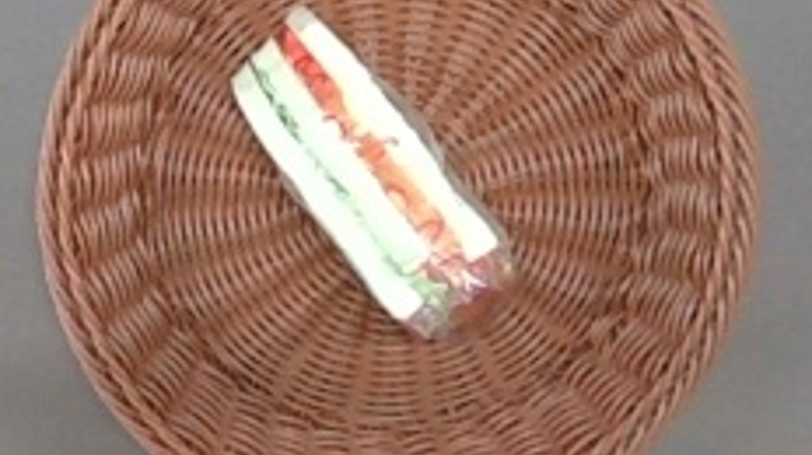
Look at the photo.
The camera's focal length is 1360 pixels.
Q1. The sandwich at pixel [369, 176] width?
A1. Around 5.1 cm.

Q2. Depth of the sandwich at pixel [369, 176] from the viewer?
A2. Around 51.0 cm.

